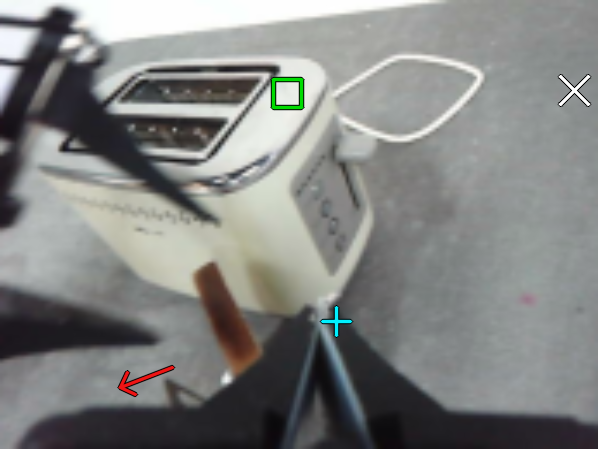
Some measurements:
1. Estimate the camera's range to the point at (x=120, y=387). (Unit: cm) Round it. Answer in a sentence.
The point at (x=120, y=387) is at a depth of 46 cm.
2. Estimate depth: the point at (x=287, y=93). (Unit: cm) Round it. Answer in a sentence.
By my estimate, the point at (x=287, y=93) is 36 cm from the camera.
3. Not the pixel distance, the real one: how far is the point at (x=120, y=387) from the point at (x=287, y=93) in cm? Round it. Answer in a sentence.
distance from the point at (x=120, y=387) to the point at (x=287, y=93) is roughly 31 cm
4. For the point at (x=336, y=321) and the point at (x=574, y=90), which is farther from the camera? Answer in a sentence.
Between the point at (x=336, y=321) and the point at (x=574, y=90), the object deeper in the scene is the point at (x=574, y=90).
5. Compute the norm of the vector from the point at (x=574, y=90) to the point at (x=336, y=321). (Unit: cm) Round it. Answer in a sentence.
In the real scene, the point at (x=574, y=90) and the point at (x=336, y=321) are separated by 53 cm, point to point.
